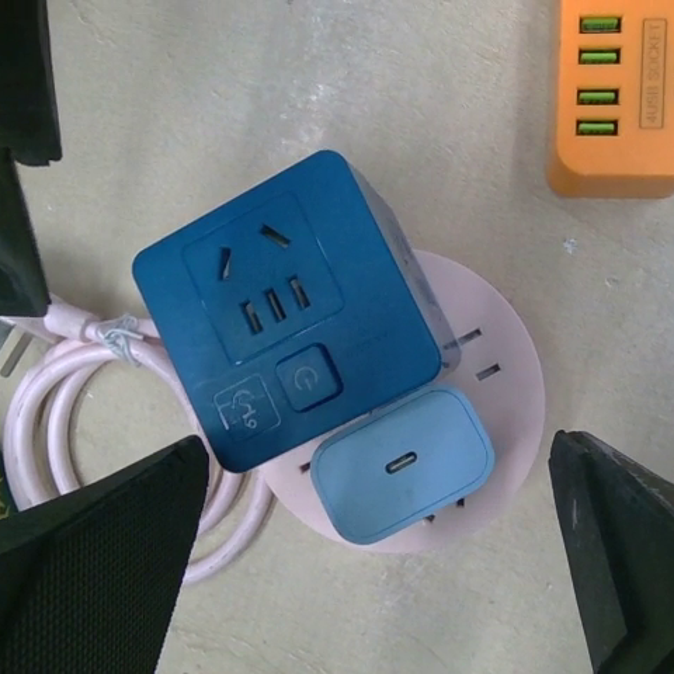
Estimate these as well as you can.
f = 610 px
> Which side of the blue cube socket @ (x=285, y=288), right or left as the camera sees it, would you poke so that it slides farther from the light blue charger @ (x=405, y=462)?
Right.
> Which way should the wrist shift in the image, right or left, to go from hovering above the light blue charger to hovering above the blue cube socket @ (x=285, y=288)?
Left.
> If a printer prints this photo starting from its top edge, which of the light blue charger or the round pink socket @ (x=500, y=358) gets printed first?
The round pink socket.
